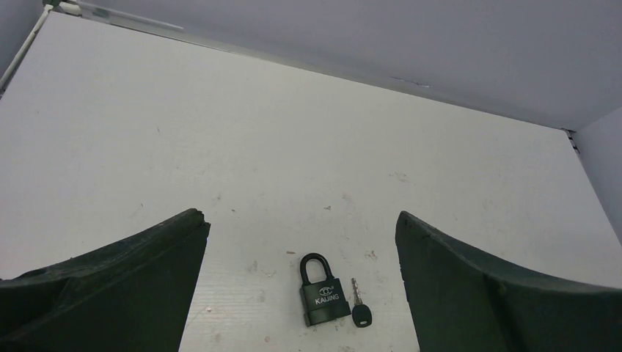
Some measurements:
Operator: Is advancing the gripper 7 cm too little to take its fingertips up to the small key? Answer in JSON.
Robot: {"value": false}
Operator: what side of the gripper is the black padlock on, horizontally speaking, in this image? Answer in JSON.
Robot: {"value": "right"}
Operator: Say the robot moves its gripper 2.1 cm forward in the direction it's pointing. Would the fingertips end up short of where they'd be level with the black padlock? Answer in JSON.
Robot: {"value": true}
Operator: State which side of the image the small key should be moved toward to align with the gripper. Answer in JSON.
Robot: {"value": "left"}
